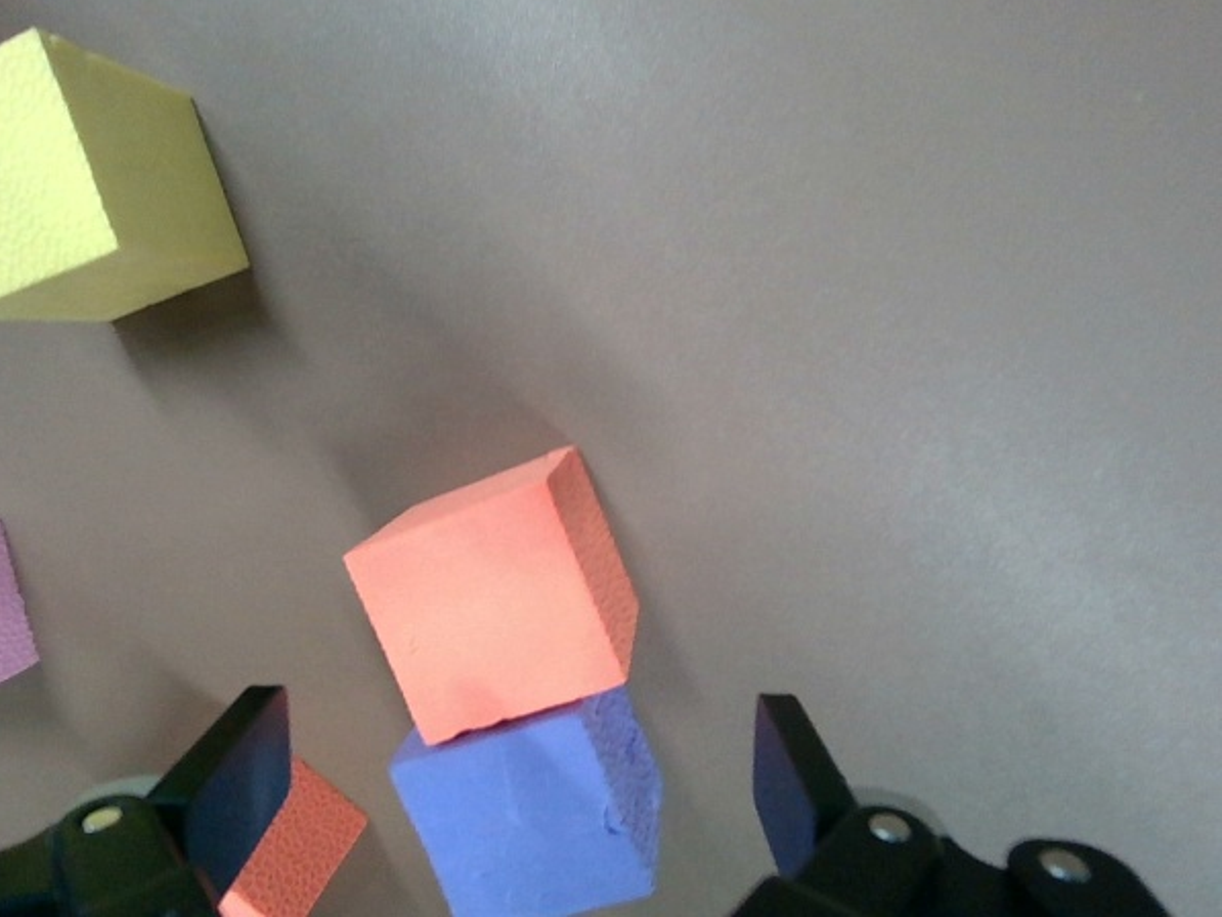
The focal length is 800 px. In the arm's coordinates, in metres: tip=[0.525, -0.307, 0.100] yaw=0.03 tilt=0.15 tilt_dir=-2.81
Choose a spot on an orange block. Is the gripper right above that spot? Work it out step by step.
Orange block: at (496, 594)
Where the gripper would land: (561, 642)
Gap right in the picture ≈ -0.018 m
Gap up in the picture ≈ 0.013 m
Picture right, in the arm's axes = (cos(yaw), sin(yaw)) = (cos(0.03), sin(0.03)) = (1.000, 0.030)
Picture up, in the arm's axes = (-sin(yaw), cos(yaw)) = (-0.030, 1.000)
Move = gap right × picture right + gap up × picture up = -0.018 × (1.000, 0.030) + 0.013 × (-0.030, 1.000) = (-0.018, 0.012) m
Target = tip + move = (0.525, -0.307) + (-0.018, 0.012) = (0.507, -0.295) m
Distance to move = √((-0.018)² + 0.012²) = 0.022 m
Lined up (within 0.02 m)? 0.022 ≥ 0.02, so no
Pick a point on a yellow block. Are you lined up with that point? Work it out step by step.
Yellow block: at (68, 201)
Where the gripper would land: (561, 642)
Gap right in the picture ≈ -0.129 m
Gap up in the picture ≈ 0.120 m
Picture right, in the arm's axes = (cos(yaw), sin(yaw)) = (cos(0.03), sin(0.03)) = (1.000, 0.030)
Picture up, in the arm's axes = (-sin(yaw), cos(yaw)) = (-0.030, 1.000)
Move = gap right × picture right + gap up × picture up = -0.129 × (1.000, 0.030) + 0.120 × (-0.030, 1.000) = (-0.133, 0.116) m
Target = tip + move = (0.525, -0.307) + (-0.133, 0.116) = (0.392, -0.191) m
Distance to move = √((-0.133)² + 0.116²) = 0.176 m
Lined up (within 0.02 m)? 0.176 ≥ 0.02, so no
